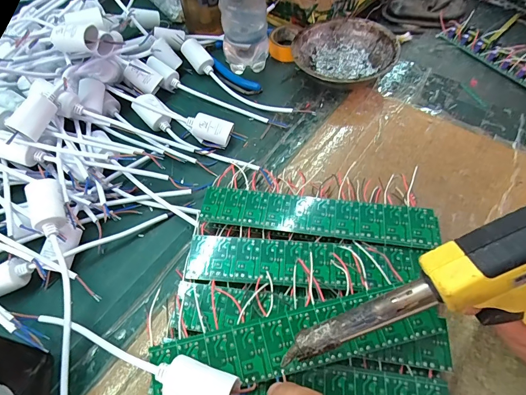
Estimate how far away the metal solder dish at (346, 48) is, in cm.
44.2
